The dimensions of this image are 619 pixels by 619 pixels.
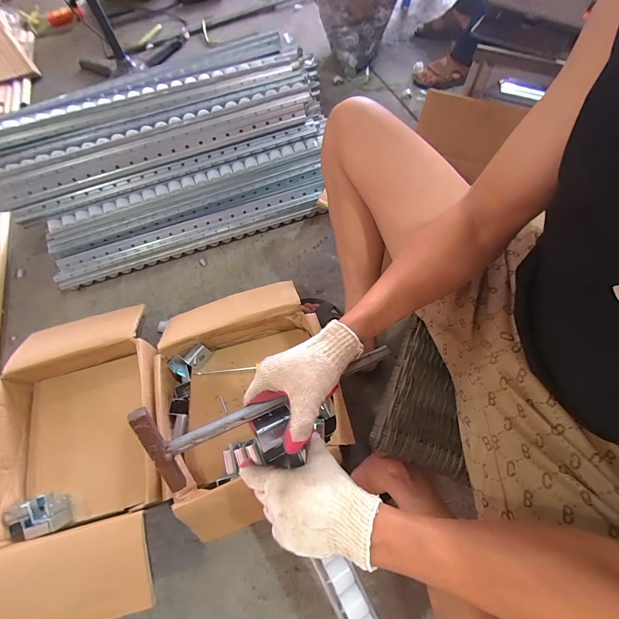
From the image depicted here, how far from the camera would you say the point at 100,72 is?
1.514 meters

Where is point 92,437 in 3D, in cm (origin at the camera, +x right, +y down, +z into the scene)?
(-46.1, 27.4, 64.1)

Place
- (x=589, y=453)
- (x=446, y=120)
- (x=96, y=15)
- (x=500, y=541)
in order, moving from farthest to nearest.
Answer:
(x=96, y=15)
(x=446, y=120)
(x=589, y=453)
(x=500, y=541)

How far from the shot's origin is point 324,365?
32.6 cm

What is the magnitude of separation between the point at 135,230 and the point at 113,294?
192mm

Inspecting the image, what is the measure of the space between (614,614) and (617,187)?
13.12 inches

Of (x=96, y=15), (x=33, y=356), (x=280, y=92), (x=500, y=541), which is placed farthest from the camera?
(x=96, y=15)

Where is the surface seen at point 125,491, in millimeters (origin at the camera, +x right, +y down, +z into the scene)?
(-356, 353, 581)

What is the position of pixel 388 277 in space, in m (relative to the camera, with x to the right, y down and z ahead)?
(0.093, -0.036, 0.363)

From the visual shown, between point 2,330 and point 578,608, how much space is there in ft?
4.141

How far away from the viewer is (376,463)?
53.0cm

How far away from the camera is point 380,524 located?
11.14 inches

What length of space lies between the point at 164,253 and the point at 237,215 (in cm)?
23.2

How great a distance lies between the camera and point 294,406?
1.041ft

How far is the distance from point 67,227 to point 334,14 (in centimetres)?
118.5

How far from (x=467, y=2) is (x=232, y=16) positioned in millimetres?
1080

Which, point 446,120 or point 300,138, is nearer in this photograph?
point 446,120

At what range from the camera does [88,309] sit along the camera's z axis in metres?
0.857

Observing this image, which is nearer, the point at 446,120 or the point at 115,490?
the point at 115,490

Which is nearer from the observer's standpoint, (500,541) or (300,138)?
(500,541)

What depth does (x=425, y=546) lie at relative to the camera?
0.881ft

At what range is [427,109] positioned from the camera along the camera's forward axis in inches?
28.18

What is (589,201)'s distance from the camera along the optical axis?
0.964ft
